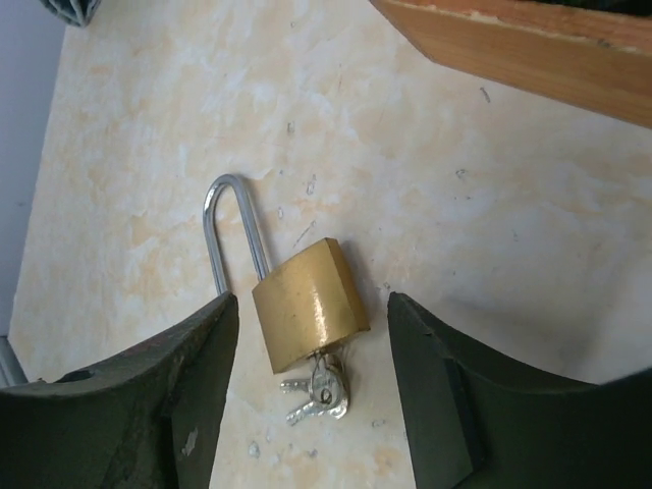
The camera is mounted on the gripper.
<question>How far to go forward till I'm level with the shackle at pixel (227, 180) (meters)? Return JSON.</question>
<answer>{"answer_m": 0.104}</answer>
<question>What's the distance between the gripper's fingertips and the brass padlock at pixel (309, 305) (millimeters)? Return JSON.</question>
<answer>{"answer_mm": 29}</answer>
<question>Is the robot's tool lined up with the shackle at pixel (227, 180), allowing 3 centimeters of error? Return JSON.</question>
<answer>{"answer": false}</answer>
